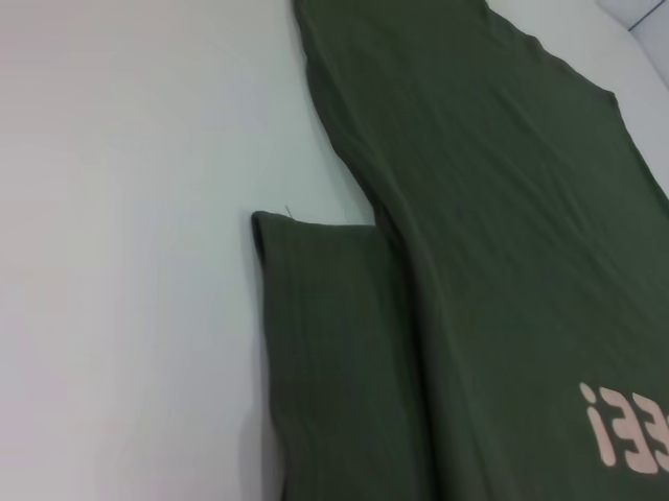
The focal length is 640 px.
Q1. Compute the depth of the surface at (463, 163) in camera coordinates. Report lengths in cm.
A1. About 46.8 centimeters.

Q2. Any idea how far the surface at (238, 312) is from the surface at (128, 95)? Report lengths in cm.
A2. About 11.5 centimeters.

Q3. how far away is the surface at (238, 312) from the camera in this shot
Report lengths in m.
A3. About 0.262 meters.

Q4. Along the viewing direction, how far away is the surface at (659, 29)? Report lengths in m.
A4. About 1.194 meters.

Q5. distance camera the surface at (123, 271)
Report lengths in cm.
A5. About 23.9 centimeters.

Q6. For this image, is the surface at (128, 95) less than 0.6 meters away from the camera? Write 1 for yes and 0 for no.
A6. 1

